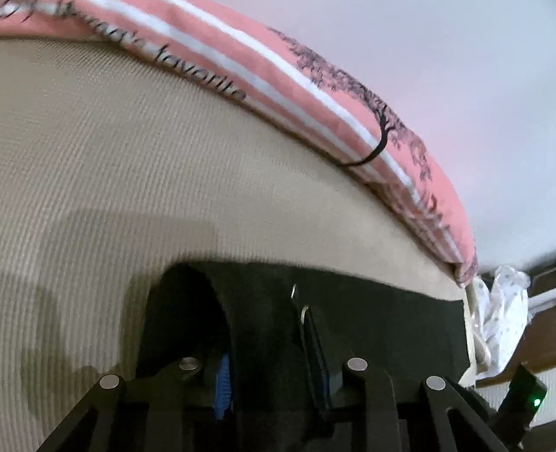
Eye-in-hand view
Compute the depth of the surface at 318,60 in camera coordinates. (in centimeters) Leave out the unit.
18.4
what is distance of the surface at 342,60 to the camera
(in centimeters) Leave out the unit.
30.1
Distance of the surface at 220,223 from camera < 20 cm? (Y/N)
Y
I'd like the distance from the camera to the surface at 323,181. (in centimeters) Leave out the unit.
23.2
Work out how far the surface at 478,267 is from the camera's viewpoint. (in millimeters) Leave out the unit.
948
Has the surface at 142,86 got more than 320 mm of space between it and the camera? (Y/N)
N
